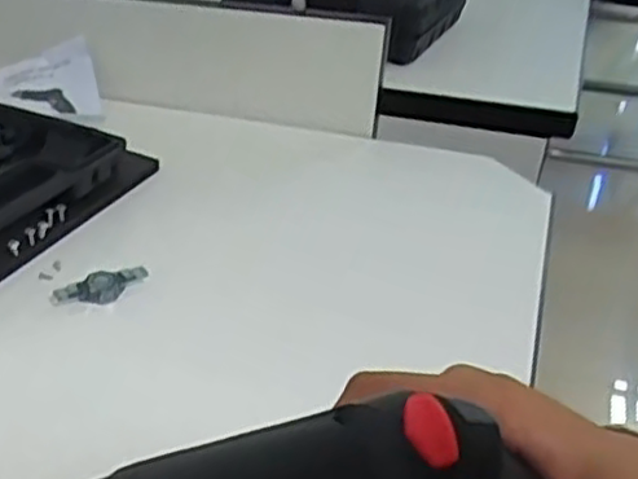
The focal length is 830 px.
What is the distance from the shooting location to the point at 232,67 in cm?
69.7

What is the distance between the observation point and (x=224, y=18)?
2.243ft

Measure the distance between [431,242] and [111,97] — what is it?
30.5cm

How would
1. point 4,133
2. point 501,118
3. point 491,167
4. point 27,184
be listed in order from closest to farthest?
point 27,184 < point 4,133 < point 491,167 < point 501,118

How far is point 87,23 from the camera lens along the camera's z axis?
0.711 m

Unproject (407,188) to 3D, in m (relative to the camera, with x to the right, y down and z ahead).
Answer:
(0.069, -0.041, 0.699)

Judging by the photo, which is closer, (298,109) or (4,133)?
(4,133)

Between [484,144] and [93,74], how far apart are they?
350 mm

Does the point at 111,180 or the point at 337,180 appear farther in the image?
the point at 337,180

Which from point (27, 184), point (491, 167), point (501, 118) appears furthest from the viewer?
point (501, 118)

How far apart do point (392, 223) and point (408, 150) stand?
67mm

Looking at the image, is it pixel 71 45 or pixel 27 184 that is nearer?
pixel 27 184

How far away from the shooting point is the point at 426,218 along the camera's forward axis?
0.709m

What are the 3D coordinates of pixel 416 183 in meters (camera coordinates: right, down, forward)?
(0.075, -0.045, 0.693)

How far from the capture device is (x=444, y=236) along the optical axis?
71.2 cm

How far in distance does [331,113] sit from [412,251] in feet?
0.450

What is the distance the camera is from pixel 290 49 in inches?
26.70

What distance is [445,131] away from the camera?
2.532 ft

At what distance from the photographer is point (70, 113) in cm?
69.1

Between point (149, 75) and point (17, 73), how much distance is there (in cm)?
12.1

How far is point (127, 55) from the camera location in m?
0.714

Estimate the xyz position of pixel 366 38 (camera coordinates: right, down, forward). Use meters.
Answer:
(0.034, -0.152, 0.658)

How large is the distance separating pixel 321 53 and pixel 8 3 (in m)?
0.283
